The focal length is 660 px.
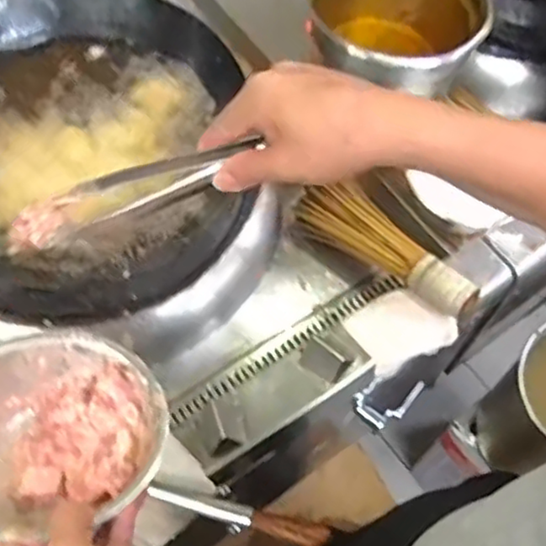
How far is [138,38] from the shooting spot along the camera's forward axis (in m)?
0.919

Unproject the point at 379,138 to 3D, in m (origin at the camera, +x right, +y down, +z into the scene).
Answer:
(0.064, -0.078, 0.407)

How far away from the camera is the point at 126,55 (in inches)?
35.61

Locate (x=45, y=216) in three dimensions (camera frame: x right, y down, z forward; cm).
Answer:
(-18.0, -4.1, 54.0)

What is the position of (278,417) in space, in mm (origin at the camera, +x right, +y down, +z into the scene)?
(8, 175, 772)

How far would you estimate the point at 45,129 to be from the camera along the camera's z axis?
82.9cm

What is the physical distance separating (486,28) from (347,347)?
0.433 meters

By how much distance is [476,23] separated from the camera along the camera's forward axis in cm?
87.1

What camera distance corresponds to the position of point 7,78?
0.869 meters

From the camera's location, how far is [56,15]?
2.901 feet

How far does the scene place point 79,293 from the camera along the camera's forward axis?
0.770 meters

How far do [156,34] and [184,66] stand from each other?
6.4cm

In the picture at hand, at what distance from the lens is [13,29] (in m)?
0.881

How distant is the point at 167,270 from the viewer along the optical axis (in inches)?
31.64
